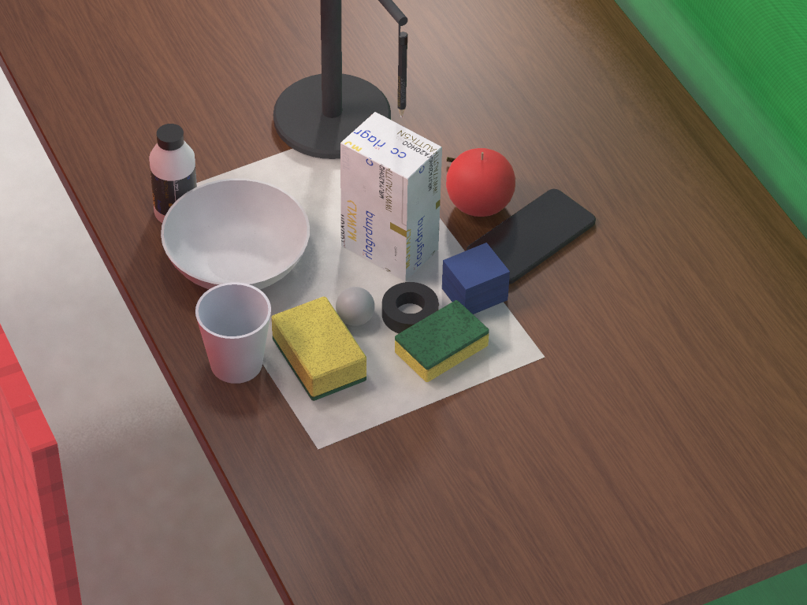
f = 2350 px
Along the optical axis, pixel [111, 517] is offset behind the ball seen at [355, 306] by 1.0 m.
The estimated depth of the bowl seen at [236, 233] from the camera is 2.7 m.
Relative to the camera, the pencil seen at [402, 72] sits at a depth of 2.5 m.
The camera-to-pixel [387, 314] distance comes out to 2.6 m.
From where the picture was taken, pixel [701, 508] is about 2.4 m away.
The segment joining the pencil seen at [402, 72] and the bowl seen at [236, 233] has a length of 0.3 m.
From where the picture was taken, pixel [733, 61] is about 2.8 m away.
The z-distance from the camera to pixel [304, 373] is 2.5 m.
